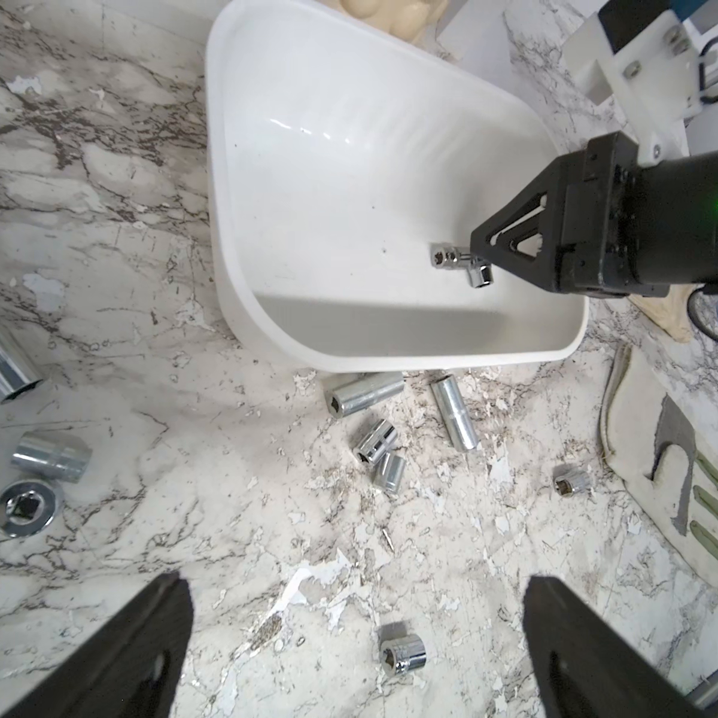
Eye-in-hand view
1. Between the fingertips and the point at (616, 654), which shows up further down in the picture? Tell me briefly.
In the picture, the point at (616, 654) appears further down.
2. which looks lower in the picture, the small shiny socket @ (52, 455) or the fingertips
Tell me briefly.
The fingertips are lower in the picture.
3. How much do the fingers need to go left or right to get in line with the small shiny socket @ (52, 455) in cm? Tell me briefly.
Roughly 12.0 cm to the left.
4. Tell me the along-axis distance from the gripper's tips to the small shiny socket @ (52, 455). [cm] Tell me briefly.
About 6.5 cm.
